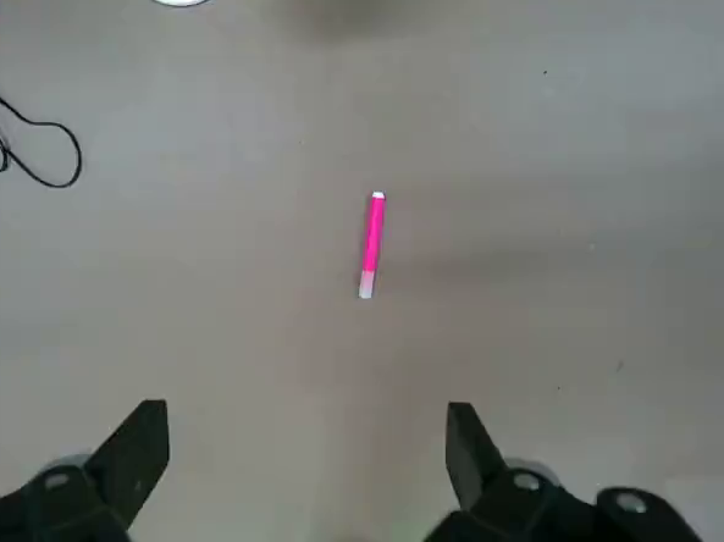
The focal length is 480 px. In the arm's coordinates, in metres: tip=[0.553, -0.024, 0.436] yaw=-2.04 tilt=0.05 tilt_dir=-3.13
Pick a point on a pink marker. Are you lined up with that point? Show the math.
Pink marker: at (377, 199)
Where the gripper would land: (325, 235)
Offset right in the image ≈ 0.063 m
Offset up in the image ≈ 0.044 m
Image right, in the arm's axes = (cos(yaw), sin(yaw)) = (cos(-2.04), sin(-2.04)) = (-0.452, -0.892)
Image up, in the arm's axes = (-sin(yaw), cos(yaw)) = (0.892, -0.452)
Move = offset right * image right + offset up * image up = 0.063 * (-0.452, -0.892) + 0.044 * (0.892, -0.452) = (0.011, -0.076) m
New position = tip + move = (0.553, -0.024) + (0.011, -0.076) = (0.564, -0.100) m
Length of the move = sqrt(0.011^2 + (-0.076)^2) = 0.077 m
Lined up (within 0.02 m)? 0.077 >= 0.02, so no
